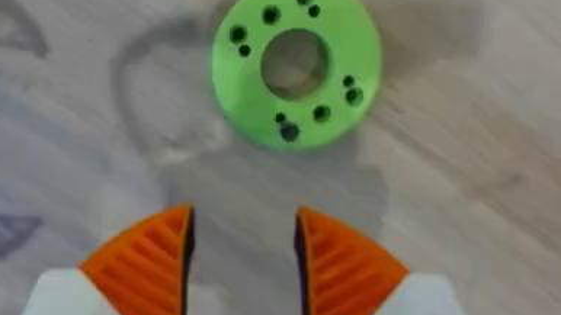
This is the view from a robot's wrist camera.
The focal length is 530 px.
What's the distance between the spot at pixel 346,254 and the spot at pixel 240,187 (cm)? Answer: 16.8
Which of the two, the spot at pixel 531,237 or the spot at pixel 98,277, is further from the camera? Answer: spot at pixel 531,237
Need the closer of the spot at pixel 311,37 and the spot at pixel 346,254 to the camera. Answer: spot at pixel 346,254
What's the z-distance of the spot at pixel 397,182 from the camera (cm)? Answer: 31.9
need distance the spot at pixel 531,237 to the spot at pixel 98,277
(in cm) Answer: 28.5
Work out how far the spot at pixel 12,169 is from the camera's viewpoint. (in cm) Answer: 29.6
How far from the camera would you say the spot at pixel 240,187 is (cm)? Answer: 31.1
